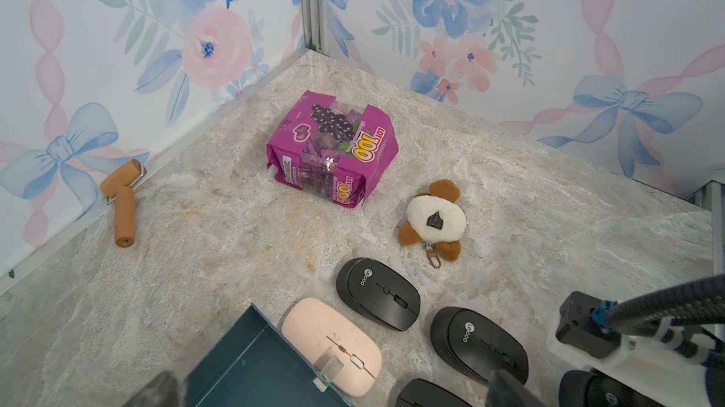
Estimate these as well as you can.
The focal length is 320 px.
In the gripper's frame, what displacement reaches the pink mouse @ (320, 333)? It's 1.5 centimetres left, 17.4 centimetres down and 17.5 centimetres forward in the gripper's frame.
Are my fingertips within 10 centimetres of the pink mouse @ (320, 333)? no
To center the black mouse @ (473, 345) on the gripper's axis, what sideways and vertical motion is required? Move 13.7 centimetres right and 17.5 centimetres down.
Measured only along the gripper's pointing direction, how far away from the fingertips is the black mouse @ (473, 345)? About 16.2 centimetres, forward only.
